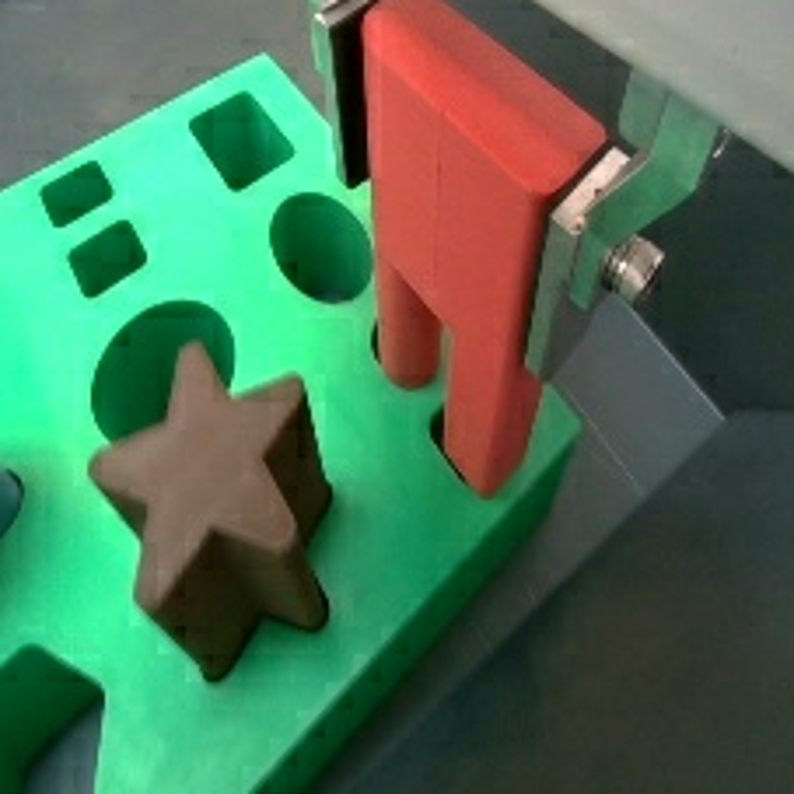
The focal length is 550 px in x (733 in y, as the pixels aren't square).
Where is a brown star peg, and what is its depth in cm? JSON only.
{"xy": [225, 498], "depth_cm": 12.8}
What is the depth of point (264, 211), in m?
0.243
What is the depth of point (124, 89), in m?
0.365
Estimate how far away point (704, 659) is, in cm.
14.6
